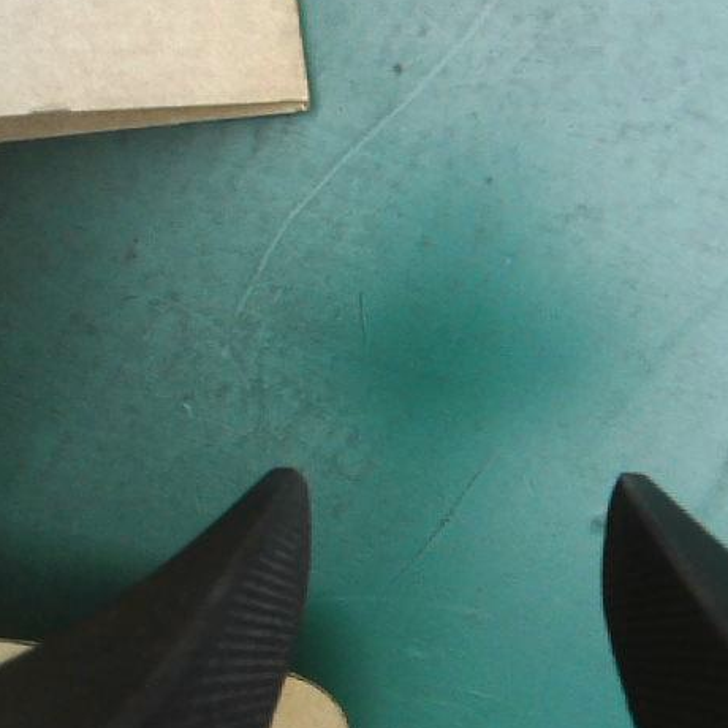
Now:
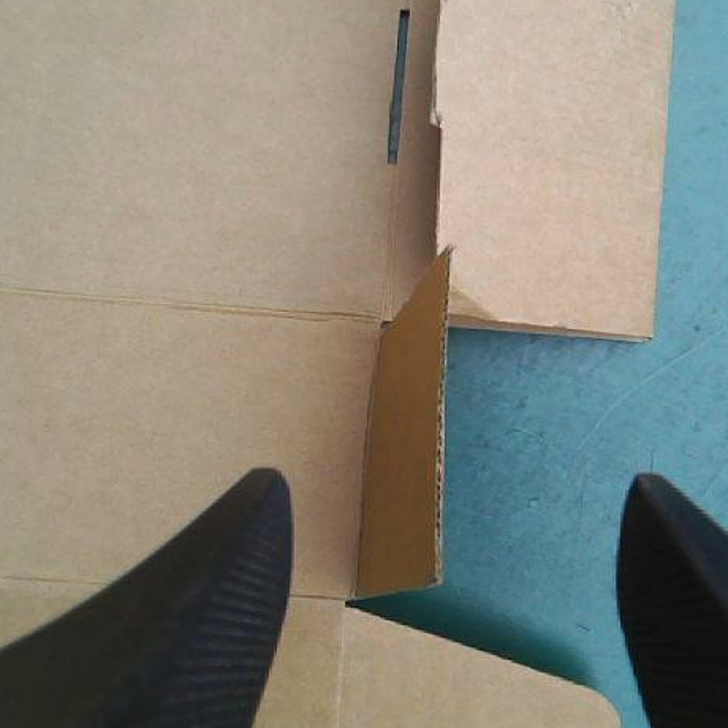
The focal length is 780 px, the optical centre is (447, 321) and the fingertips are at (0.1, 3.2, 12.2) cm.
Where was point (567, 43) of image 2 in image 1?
out of view
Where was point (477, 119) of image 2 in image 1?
out of view
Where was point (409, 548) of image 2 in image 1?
out of view
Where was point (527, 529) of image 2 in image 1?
[186, 443]
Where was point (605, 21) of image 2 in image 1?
out of view
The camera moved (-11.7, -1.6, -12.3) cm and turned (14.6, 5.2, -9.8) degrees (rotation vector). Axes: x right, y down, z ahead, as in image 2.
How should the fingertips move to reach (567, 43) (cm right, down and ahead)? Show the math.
In image 1: out of view, so can't triangulate
Depth by eye ≈ 27.6 cm
Right of the camera = (x - centre x) × depth / focal length = (567 - 447) × 27.6 / 780 = 4.2 cm
Down from the camera = (y - centre y) × depth / focal length = (43 - 321) × 27.6 / 780 = -9.8 cm
From the fingertips = (right, down, depth) - fingertips = (4.2, -9.8, 27.6) - (0.1, 3.2, 12.2) = (4.1, -13.0, 15.4) cm
Would closing now pinch that exact spot? no
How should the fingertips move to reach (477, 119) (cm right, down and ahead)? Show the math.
In image 1: out of view, so can't triangulate
Depth by eye ≈ 27.0 cm
Right of the camera = (x - centre x) × depth / focal length = (477 - 447) × 27.0 / 780 = 1.0 cm
Down from the camera = (y - centre y) × depth / focal length = (119 - 321) × 27.0 / 780 = -7.0 cm
From the fingertips = (right, down, depth) - fingertips = (1.0, -7.0, 27.0) - (0.1, 3.2, 12.2) = (0.9, -10.2, 14.8) cm
Would closing now pinch that exact spot? no
